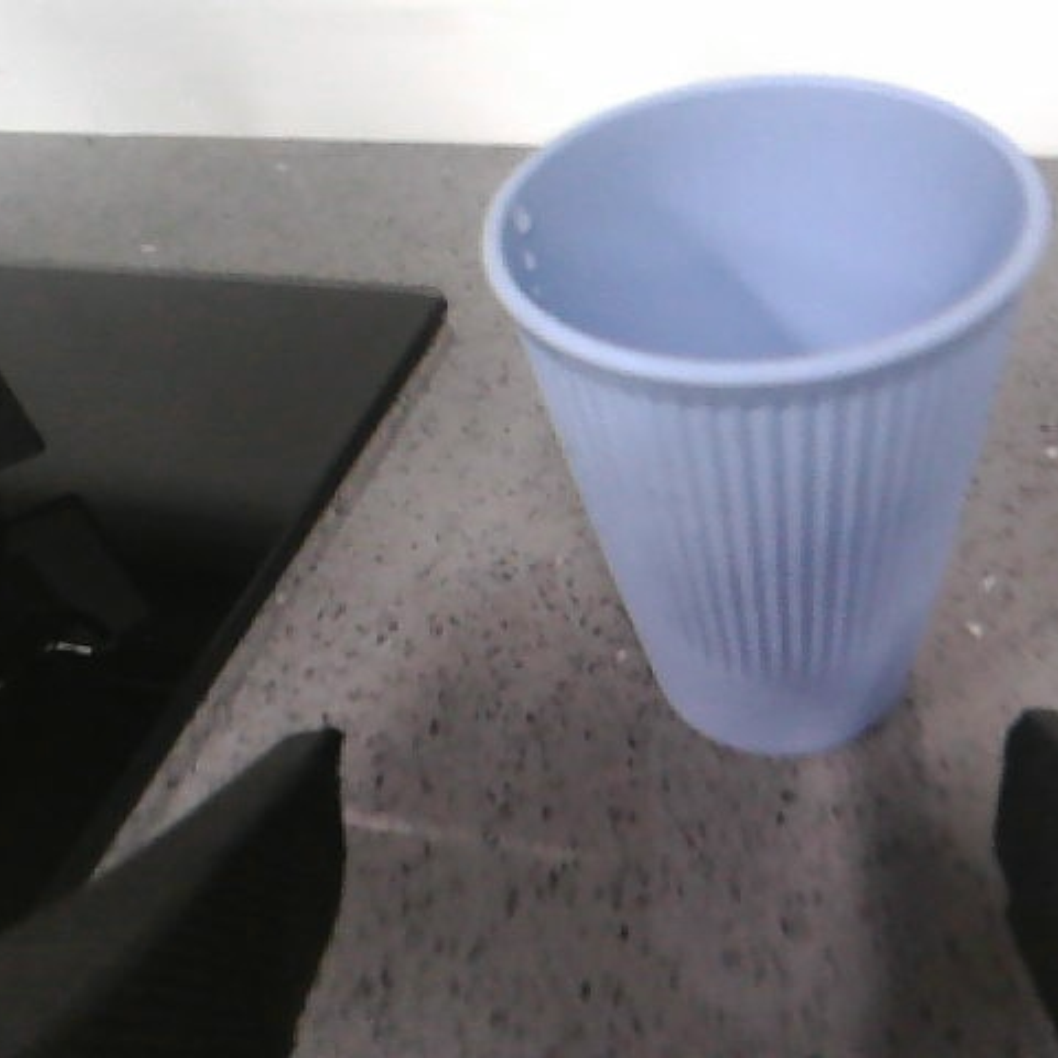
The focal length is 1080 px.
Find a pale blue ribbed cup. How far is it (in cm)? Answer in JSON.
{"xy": [761, 276], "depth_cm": 20.1}
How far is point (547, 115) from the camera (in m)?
0.406
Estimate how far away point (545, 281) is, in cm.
17.2
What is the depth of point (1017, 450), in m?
0.274
